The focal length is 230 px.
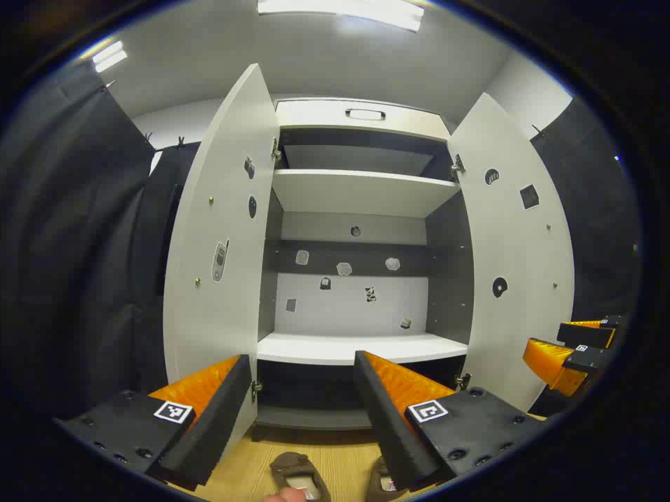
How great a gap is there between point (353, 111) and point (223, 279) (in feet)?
2.06

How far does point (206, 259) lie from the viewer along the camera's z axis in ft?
0.67

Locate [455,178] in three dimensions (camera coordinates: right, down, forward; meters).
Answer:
(0.332, -0.218, 0.512)

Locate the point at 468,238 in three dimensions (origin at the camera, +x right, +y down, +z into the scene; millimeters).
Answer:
(334, -37, 482)

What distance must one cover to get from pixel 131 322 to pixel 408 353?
3.532 feet

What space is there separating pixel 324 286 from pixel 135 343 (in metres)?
0.92

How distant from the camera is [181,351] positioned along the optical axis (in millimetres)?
144

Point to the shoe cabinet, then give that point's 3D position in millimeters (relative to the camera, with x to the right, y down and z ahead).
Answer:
(355,209), at (69, -152, 711)

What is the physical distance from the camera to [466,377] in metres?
0.37

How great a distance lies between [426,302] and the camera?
68.7cm

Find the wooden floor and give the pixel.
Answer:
(338, 457)

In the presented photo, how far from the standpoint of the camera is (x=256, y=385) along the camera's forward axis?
1.226 ft

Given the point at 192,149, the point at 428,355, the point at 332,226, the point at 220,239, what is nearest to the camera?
the point at 220,239

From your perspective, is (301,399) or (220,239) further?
(301,399)

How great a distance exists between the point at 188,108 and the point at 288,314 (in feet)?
7.88

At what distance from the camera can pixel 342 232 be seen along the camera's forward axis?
72.1cm

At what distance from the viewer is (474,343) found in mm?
391

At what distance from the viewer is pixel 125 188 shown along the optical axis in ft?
2.12

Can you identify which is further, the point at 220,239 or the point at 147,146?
the point at 147,146
